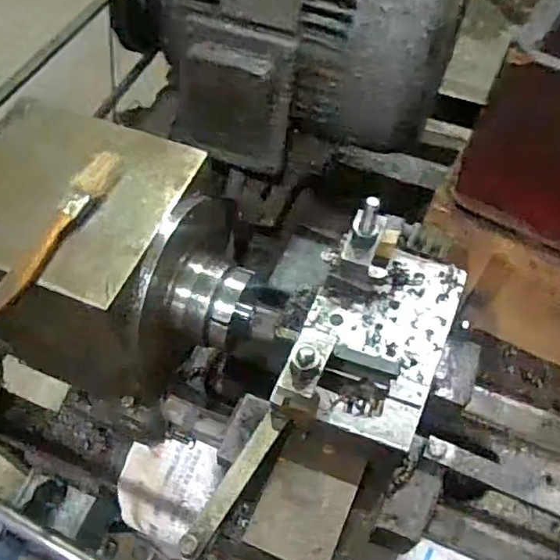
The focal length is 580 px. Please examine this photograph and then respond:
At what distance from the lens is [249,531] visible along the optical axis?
0.420 meters

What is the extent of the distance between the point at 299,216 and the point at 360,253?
15.03 inches

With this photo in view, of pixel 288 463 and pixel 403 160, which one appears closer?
pixel 288 463

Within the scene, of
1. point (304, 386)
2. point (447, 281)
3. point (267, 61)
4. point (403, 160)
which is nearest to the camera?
point (304, 386)

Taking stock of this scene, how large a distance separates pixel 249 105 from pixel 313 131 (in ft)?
0.281

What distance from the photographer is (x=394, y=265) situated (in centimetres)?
52.2

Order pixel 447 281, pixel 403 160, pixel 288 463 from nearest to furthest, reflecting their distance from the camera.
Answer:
1. pixel 288 463
2. pixel 447 281
3. pixel 403 160

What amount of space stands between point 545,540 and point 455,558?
0.296ft

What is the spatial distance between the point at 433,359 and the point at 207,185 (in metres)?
0.388

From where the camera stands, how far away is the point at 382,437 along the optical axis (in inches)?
17.06

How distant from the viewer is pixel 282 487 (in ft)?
1.470

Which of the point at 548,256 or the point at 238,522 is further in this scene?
the point at 548,256

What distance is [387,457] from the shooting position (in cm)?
47.2

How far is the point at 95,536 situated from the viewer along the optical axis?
120.3cm

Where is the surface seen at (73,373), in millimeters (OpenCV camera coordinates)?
(-233, 108, 631)

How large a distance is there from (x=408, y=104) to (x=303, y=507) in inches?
16.72

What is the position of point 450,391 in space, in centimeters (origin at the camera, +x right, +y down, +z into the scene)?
(15.1, 10.3, 51.8)

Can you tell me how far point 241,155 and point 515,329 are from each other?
356 mm

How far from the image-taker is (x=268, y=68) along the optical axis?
0.598 metres

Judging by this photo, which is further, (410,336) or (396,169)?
(396,169)

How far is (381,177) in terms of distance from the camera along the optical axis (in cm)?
89.4

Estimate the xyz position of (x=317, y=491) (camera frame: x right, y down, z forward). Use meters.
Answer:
(0.030, 0.171, 0.446)

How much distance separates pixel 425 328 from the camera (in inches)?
19.38
